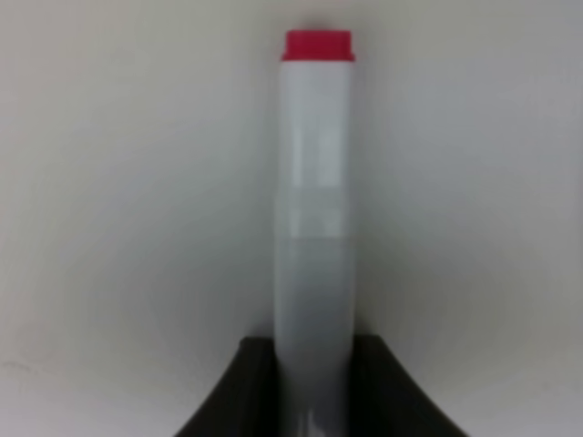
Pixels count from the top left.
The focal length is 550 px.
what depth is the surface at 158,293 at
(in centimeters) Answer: 11.7 centimetres
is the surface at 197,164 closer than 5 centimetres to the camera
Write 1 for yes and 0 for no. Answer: 0
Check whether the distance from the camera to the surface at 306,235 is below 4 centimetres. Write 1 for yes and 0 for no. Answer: 0
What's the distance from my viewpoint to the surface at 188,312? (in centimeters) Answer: 11.9 centimetres
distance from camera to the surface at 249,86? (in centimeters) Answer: 10.7 centimetres
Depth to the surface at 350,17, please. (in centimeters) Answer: 10.5 centimetres
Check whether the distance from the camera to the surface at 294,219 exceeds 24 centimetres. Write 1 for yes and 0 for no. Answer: 0
